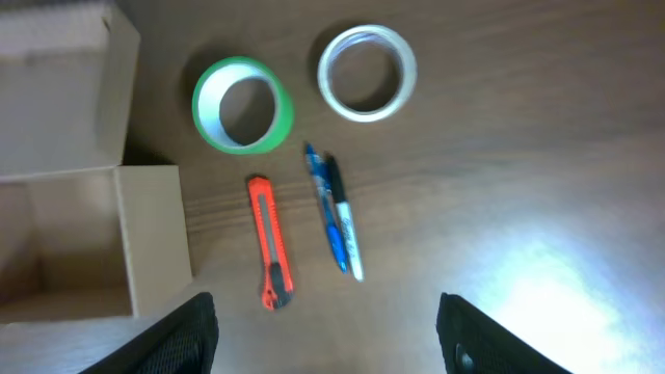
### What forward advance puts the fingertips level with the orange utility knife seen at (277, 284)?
22.2 cm

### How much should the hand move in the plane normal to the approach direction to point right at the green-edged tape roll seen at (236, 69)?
left by 9.3 cm, up by 3.9 cm

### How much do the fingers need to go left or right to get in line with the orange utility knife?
left by 5.9 cm

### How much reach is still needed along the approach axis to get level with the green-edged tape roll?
27.5 cm

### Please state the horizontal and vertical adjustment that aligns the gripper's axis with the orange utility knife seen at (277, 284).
left by 5.9 cm, down by 18.3 cm

